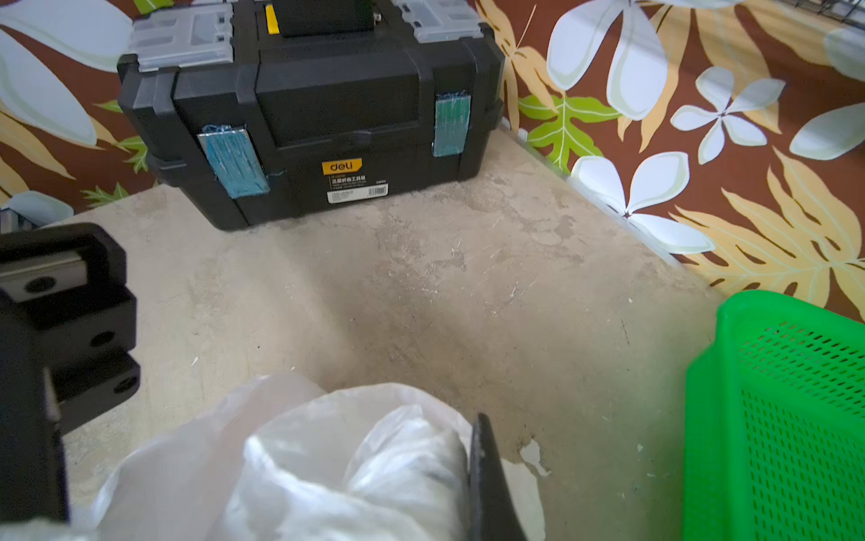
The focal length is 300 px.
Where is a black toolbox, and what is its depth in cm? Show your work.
Position in the image: (293, 125)
Edge pixels: (134, 125), (499, 87)
Size in the image = sqrt((499 - 134)^2 + (125 - 87)^2) = 367 px
True size: about 38.4 cm
Depth = focal length * true size / size in the image = 300 * 38.4 / 367 = 31.4 cm
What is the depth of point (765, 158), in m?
0.340
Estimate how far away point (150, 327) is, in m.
0.341
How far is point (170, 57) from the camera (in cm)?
28.7
